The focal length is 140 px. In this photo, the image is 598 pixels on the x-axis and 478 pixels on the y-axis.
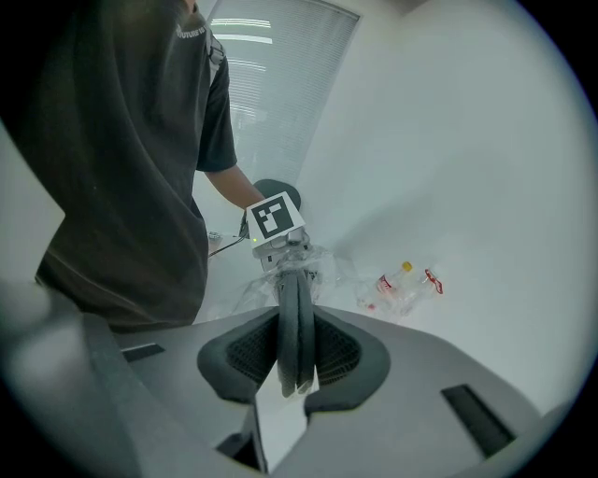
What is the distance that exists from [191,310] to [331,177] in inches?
35.49

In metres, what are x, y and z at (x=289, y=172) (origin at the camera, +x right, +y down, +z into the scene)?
(-0.078, -0.542, 1.111)

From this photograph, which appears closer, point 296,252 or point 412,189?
point 296,252

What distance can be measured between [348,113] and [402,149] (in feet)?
1.583

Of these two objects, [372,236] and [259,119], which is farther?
[259,119]

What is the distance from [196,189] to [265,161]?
67.2cm

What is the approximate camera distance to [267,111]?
825mm

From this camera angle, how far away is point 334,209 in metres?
0.792

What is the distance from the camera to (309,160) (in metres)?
1.087

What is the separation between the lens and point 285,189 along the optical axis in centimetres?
115.5

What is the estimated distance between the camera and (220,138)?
9.91 inches

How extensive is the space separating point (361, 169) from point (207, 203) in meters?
1.263

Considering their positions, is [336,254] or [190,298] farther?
[336,254]

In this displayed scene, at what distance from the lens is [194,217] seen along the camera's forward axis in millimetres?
210

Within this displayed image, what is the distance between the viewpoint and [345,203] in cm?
70.6

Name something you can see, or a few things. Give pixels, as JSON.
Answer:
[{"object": "bag", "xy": [321, 266]}]

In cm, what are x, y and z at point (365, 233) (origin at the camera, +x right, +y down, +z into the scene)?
(28.6, -1.5, 56.7)

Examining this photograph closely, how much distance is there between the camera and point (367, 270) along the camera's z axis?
1.737ft
